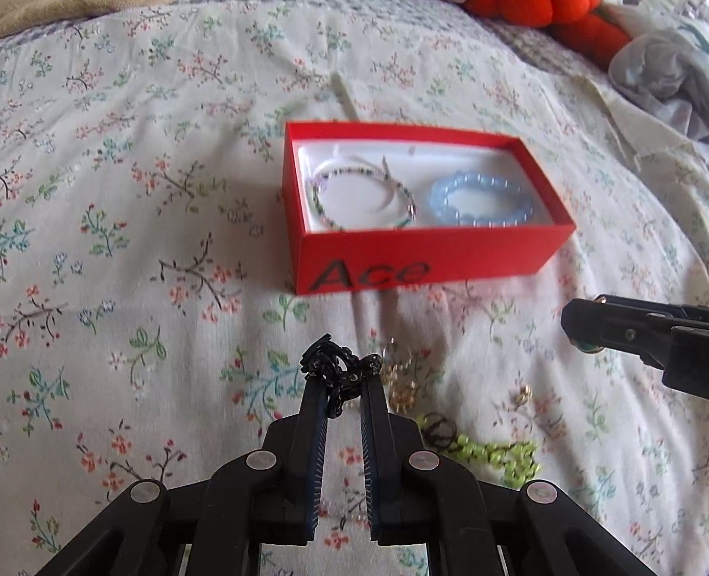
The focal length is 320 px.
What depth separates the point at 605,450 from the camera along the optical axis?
18.8cm

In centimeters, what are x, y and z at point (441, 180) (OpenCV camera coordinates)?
(5.8, -7.1, 23.7)

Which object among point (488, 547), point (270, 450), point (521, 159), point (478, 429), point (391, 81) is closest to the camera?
point (488, 547)

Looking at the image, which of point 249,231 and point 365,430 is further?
point 249,231

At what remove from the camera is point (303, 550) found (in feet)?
0.469

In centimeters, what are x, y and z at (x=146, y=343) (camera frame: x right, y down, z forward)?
(-11.3, 3.1, 18.1)

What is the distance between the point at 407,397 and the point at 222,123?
26.5 centimetres

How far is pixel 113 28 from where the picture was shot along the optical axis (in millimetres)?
307

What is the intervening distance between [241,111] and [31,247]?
0.712ft

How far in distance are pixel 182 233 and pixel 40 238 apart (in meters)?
0.114

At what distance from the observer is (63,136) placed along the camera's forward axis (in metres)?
0.245

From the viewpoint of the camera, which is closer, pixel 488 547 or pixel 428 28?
pixel 488 547

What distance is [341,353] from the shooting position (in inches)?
4.80

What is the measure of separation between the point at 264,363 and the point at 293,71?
1.100ft

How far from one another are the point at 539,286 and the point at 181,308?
245 mm

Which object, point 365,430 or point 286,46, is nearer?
point 365,430

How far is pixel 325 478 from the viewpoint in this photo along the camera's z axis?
167 millimetres

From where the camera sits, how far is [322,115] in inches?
12.36

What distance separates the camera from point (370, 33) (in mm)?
395

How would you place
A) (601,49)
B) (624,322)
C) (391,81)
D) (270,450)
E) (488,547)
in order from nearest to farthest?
(488,547) < (270,450) < (624,322) < (391,81) < (601,49)

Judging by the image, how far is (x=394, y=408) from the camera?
0.199 meters

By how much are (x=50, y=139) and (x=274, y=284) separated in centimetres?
26.8

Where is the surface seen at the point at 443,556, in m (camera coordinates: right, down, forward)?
(0.016, 0.047, 0.052)
